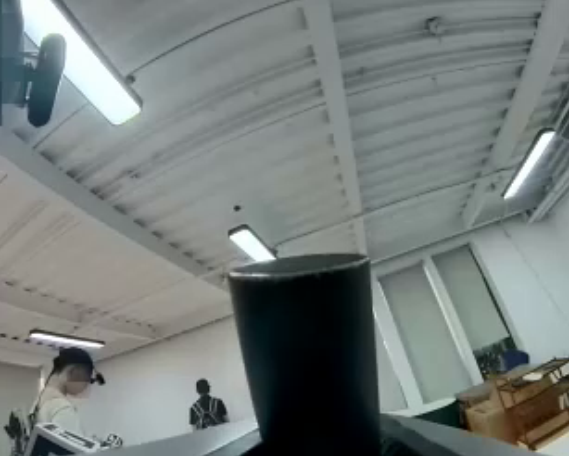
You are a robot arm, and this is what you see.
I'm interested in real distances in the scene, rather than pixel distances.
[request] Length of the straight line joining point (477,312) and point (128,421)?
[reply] 6.43 meters.
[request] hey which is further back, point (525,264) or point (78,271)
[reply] Point (525,264).
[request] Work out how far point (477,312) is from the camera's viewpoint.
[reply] 3.51 meters.
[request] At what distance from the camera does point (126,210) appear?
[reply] 2.38 meters.
